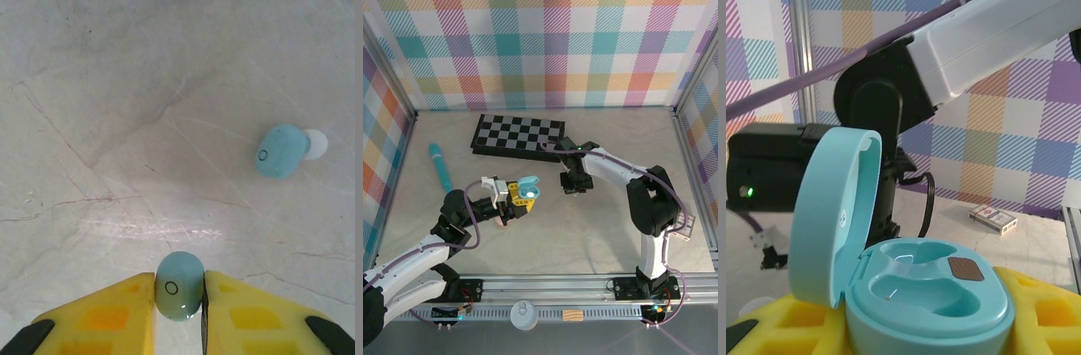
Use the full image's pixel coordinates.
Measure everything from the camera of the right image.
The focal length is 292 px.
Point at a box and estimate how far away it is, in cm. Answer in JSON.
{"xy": [994, 219], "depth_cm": 61.5}
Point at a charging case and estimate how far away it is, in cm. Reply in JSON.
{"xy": [930, 292], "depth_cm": 7.2}
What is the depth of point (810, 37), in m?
0.788
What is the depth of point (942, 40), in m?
0.202
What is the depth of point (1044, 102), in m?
0.667
